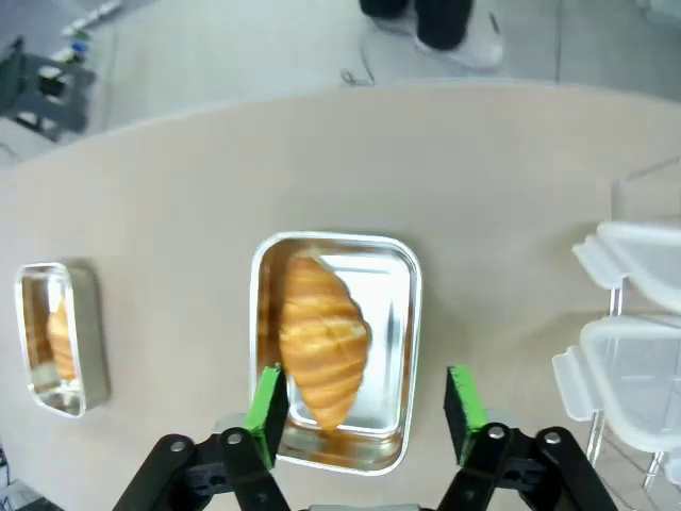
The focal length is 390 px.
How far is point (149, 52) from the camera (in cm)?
142.1
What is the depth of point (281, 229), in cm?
34.4
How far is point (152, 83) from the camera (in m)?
1.410
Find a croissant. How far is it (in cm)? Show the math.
Pixel: (320, 339)
Edge pixels: (279, 341), (369, 341)
Apparent span = 369 - 279 = 90 px
Real span ≈ 7.3 cm
Depth = focal length × real span / apparent span = 390 × 7.3 / 90 = 31.6 cm
